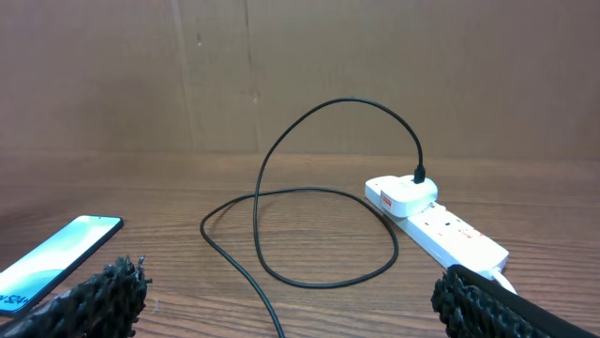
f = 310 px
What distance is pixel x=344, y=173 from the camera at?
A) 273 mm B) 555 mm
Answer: B) 555 mm
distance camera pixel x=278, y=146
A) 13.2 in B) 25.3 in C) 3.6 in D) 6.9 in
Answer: B) 25.3 in
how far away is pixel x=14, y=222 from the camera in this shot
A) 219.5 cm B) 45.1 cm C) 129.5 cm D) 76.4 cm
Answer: B) 45.1 cm
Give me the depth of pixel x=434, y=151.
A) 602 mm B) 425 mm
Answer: A) 602 mm
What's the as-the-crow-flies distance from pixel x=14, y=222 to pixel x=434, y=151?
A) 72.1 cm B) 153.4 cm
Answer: A) 72.1 cm
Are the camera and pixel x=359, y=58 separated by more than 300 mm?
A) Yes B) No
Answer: A) Yes
